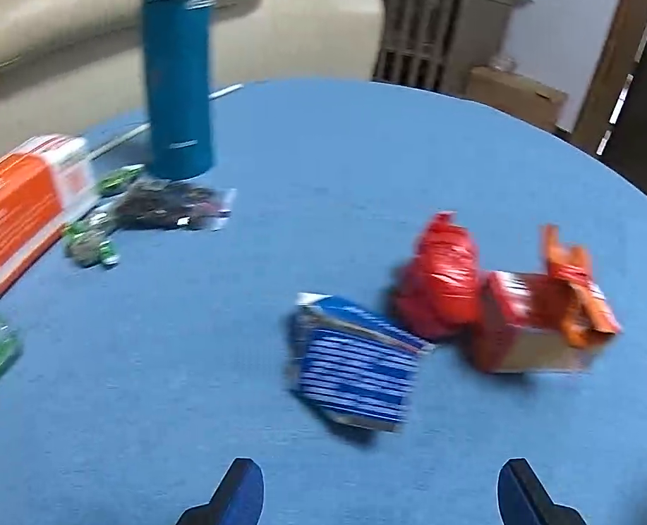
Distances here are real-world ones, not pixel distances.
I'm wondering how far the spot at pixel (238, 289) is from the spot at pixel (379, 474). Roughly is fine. Close to 6 inches.
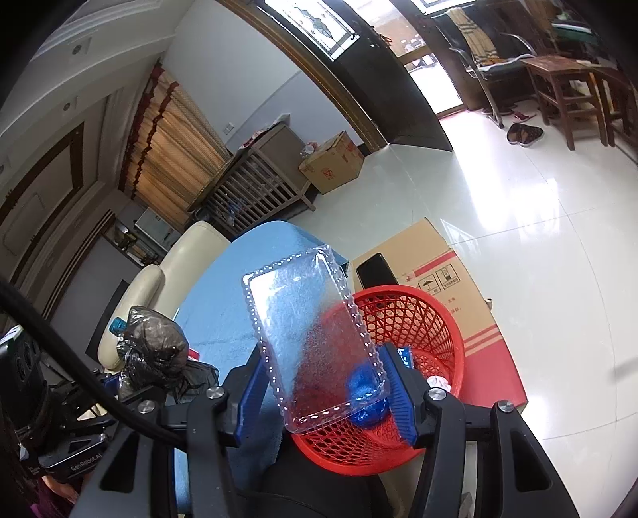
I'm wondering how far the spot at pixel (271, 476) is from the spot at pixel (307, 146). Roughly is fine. Close to 103 inches.
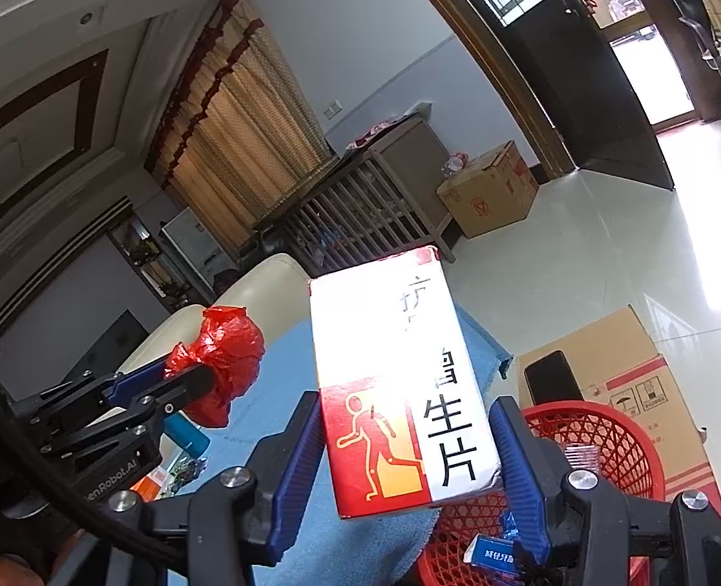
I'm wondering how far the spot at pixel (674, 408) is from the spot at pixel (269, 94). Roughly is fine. Close to 137 inches.
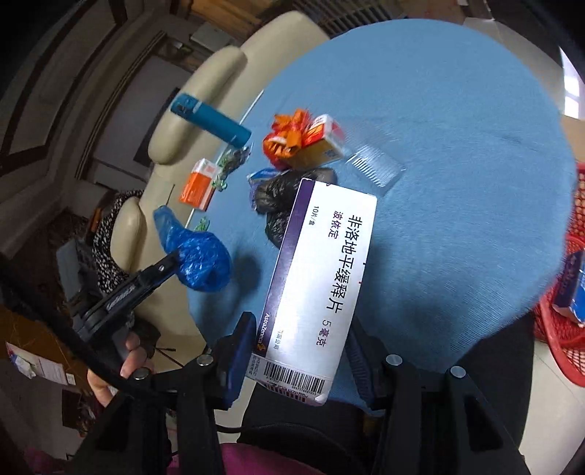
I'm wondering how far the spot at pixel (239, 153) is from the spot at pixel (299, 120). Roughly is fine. Close to 13 inches.
